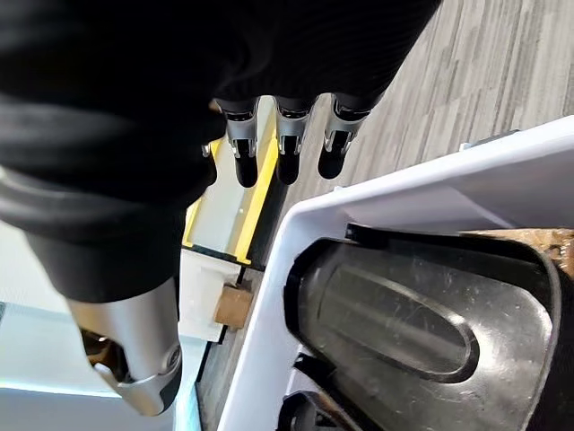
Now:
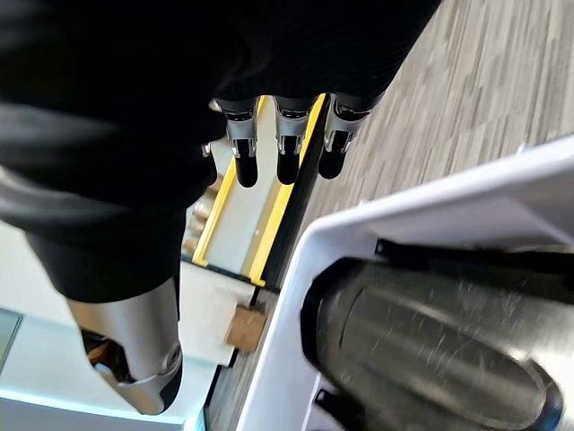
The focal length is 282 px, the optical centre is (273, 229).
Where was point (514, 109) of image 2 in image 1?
[487, 84]
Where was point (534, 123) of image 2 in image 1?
[505, 98]
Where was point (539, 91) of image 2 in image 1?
[511, 65]
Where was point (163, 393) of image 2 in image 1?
on the gripper
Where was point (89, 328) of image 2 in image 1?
on the gripper
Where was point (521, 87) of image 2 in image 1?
[494, 61]
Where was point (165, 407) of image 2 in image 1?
on the gripper
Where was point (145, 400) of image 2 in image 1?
on the gripper
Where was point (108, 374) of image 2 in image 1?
on the gripper
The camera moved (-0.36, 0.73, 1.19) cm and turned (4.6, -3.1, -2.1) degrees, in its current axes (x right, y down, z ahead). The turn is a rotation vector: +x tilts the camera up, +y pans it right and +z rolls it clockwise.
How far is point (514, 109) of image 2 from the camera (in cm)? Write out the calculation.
Match in image 1: (487, 84)
Lens distortion: small
With the camera's turn undone = (487, 84) rotated by (-4.6, 3.1, 2.1) degrees = (508, 114)
Disparity in x = 508 - 514 = -6 px, too small to triangulate
Depth by eye ~ 70.3 cm
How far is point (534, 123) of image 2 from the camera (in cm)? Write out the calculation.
Match in image 1: (505, 98)
Lens distortion: small
With the camera's turn undone = (505, 98) rotated by (-4.6, 3.1, 2.1) degrees = (528, 128)
Disparity in x = 528 - 534 = -6 px, too small to triangulate
Depth by eye ~ 64.8 cm
